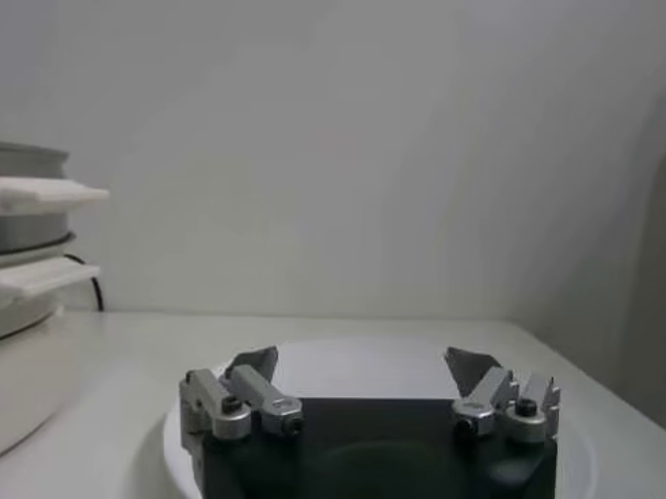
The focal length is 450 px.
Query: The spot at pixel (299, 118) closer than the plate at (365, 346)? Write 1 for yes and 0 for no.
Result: 0
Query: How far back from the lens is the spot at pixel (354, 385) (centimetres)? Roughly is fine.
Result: Close to 44 cm.
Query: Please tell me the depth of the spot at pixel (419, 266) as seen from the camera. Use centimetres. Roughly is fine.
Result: I'd estimate 69 cm.
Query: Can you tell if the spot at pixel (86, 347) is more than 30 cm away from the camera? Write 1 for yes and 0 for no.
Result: 1
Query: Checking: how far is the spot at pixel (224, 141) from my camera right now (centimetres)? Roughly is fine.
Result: Depth: 65 cm.
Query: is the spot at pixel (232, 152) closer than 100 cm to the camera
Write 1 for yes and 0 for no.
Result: 1
